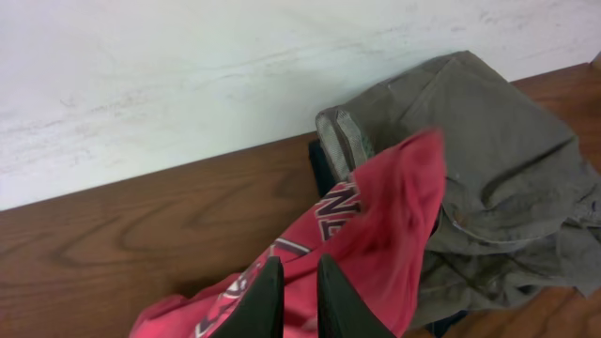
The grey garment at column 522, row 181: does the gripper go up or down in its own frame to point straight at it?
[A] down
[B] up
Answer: [A] down
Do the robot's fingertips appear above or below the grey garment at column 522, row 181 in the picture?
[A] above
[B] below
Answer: [B] below
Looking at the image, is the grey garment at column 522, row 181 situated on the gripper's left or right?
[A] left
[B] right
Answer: [B] right
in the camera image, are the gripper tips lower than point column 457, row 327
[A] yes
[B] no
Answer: [B] no
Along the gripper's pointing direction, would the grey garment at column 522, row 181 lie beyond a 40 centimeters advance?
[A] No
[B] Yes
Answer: [A] No
